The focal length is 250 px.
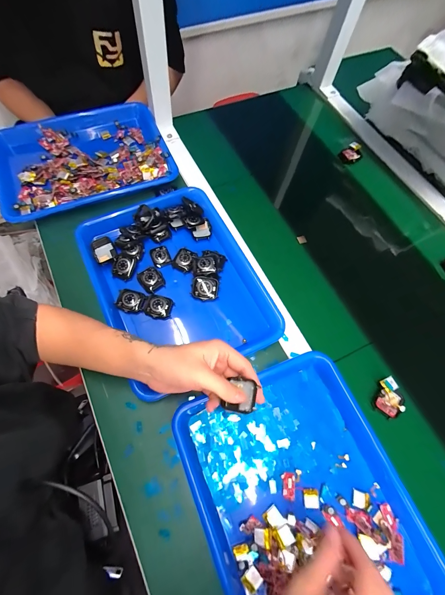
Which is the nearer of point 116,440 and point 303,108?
point 116,440

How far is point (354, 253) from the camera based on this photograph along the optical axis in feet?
3.152

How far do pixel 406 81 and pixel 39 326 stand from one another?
0.757m

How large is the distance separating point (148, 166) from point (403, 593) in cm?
73.9

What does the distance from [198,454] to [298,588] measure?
16.1 cm

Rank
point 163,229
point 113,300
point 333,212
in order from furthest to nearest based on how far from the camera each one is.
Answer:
1. point 333,212
2. point 163,229
3. point 113,300

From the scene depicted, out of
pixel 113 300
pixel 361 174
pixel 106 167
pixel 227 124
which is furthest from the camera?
pixel 227 124

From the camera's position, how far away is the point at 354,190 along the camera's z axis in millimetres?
732

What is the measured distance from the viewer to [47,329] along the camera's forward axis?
304 mm

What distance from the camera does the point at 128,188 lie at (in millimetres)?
485

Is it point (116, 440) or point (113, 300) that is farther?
point (113, 300)

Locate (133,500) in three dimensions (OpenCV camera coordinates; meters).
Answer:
(-0.117, 0.266, 0.300)

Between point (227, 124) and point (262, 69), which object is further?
point (262, 69)

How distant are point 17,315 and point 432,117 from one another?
0.768 metres

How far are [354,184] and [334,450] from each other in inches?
25.93

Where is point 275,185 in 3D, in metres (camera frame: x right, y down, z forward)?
(0.182, -0.396, 0.970)

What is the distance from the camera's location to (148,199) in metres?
0.481

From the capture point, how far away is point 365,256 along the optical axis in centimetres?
94.6

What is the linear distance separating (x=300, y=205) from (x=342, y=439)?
0.833 meters

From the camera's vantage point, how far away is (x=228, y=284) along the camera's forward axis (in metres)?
0.450

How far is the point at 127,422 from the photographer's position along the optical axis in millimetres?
340

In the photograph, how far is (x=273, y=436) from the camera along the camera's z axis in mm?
345

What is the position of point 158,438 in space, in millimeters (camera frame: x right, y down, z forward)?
(-93, 203, 338)
